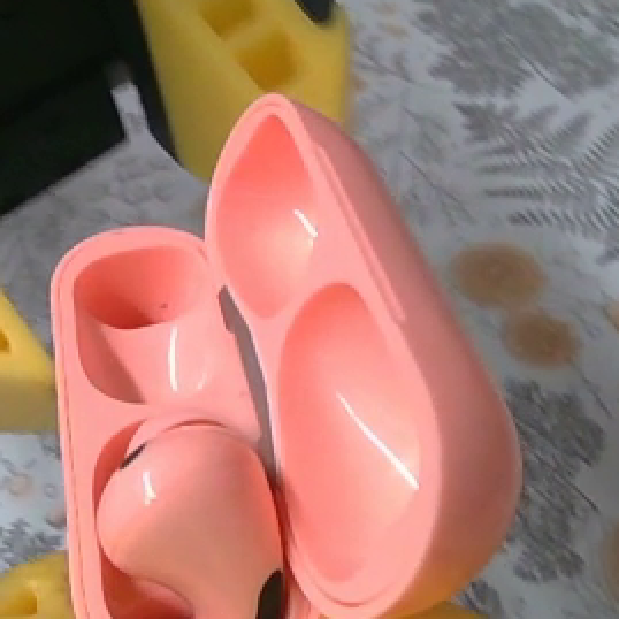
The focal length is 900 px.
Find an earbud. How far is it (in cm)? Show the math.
Position in the image: (187, 509)
Endpoints: (110, 558), (277, 524)
Span in pixels = √((277 - 110)² + (558 - 524)²) = 170 px
Actual span ≈ 1.4 cm
Depth = focal length × actual span / span in pixels = 900 × 1.4 / 170 = 7.4 cm
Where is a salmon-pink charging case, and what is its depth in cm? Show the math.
Position in the image: (396, 470)
Endpoints: (71, 580), (439, 285)
Span in pixels = √((439 - 71)² + (580 - 285)²) = 472 px
Actual span ≈ 4.0 cm
Depth = focal length × actual span / span in pixels = 900 × 4.0 / 472 = 7.6 cm
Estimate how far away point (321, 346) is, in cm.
8.3
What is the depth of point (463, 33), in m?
0.553
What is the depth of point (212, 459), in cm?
7.3
